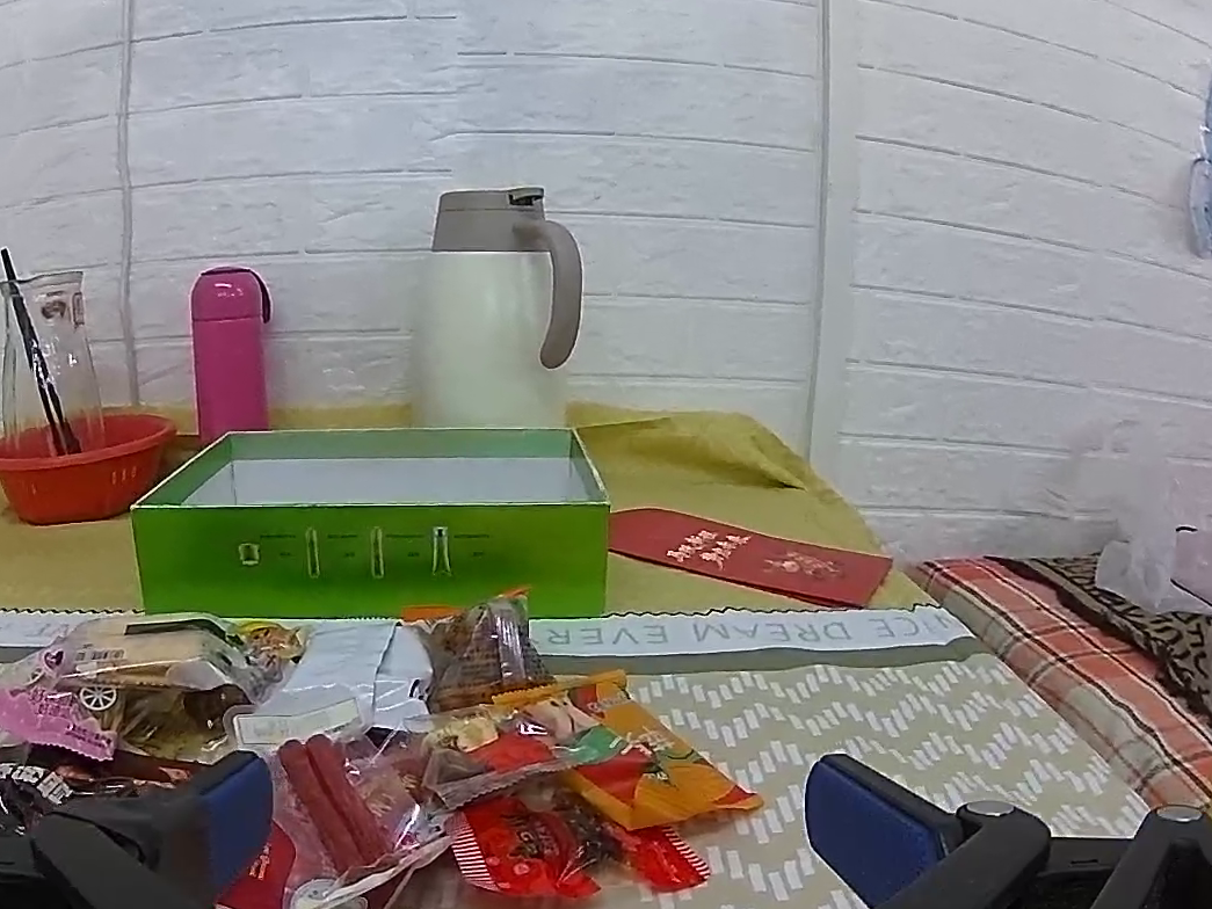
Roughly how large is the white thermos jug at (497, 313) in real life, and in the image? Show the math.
Physical size ≈ 18.6 cm
Opposite edges: (497, 190), (497, 426)
Apparent size = 426 - 190 = 236 px
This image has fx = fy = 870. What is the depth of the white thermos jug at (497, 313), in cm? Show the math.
Distance from the camera = focal length × physical size / apparent size = 870 × 18.6 / 236 = 68.6 cm
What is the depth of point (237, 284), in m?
0.67
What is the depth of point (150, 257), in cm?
72.1
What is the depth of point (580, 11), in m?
0.67
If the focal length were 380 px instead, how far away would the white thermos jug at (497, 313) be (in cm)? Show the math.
Distance from the camera = focal length × physical size / apparent size = 380 × 18.6 / 236 = 29.9 cm
